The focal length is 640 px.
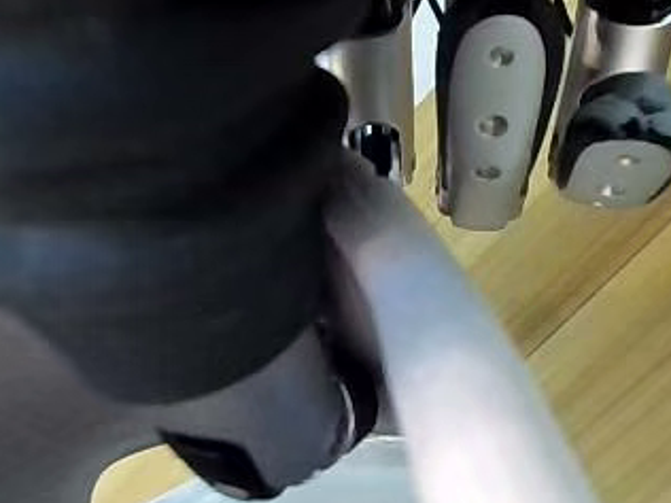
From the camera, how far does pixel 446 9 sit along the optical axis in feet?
0.300

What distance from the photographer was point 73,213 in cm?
5.3

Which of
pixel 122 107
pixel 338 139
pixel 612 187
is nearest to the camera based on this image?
pixel 122 107

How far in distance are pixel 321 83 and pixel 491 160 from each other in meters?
0.052

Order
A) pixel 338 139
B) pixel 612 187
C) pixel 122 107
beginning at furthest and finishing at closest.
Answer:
pixel 612 187, pixel 338 139, pixel 122 107

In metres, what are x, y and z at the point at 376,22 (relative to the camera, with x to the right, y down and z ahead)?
(0.007, -0.040, 0.108)

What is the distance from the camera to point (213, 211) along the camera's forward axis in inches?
2.17

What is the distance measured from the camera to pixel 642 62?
9.0 cm

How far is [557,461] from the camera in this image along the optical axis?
0.168 ft

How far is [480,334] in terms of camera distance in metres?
0.060

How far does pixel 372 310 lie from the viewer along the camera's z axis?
67 millimetres

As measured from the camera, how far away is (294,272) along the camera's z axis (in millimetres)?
65

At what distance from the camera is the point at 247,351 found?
6.5 centimetres

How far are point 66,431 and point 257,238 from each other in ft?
0.134

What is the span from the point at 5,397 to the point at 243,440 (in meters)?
0.026

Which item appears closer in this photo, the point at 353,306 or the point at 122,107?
the point at 122,107

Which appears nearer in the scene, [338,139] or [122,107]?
[122,107]

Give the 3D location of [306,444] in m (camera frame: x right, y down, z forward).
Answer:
(-0.003, 0.022, 0.077)

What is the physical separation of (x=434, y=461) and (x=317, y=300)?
23mm

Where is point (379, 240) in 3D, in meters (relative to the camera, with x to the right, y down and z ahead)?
(0.005, -0.001, 0.069)

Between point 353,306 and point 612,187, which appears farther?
point 612,187
